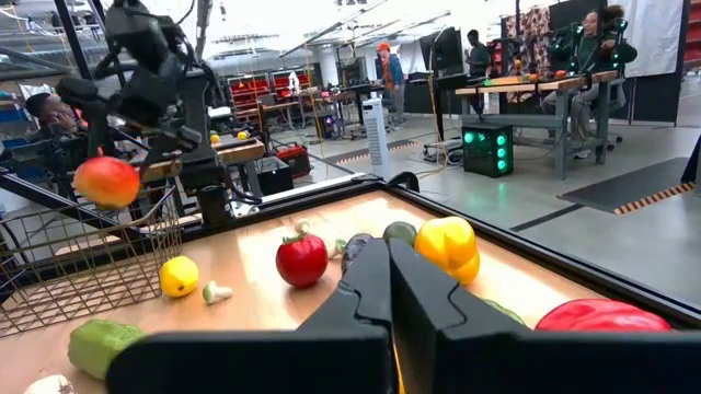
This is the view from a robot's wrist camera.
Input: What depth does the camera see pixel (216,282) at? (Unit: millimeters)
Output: 534 mm
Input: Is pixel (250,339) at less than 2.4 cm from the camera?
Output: Nope
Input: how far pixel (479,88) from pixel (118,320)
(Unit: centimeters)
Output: 327.6 cm
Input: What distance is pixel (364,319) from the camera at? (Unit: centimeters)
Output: 6.1 cm
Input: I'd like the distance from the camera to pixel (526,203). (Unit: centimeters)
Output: 283.1 cm
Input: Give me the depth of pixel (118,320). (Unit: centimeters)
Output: 46.9 cm
